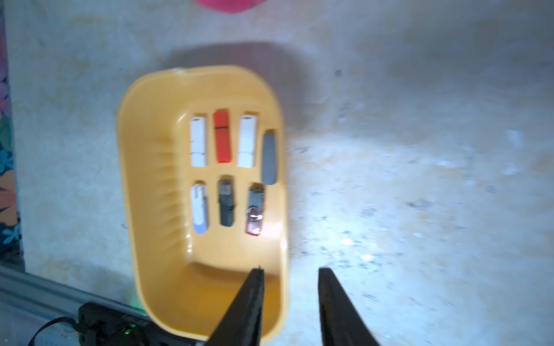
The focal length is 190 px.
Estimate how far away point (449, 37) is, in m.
0.181
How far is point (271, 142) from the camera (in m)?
0.215
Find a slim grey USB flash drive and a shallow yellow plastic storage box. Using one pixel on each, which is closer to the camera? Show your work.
Slim grey USB flash drive: pixel (269, 157), depth: about 21.7 cm
Shallow yellow plastic storage box: pixel (129, 156), depth: about 17.9 cm
Depths: 17.9 < 21.7
Closer: shallow yellow plastic storage box
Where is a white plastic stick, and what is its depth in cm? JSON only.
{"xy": [247, 140], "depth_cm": 22.0}
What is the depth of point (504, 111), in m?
0.181
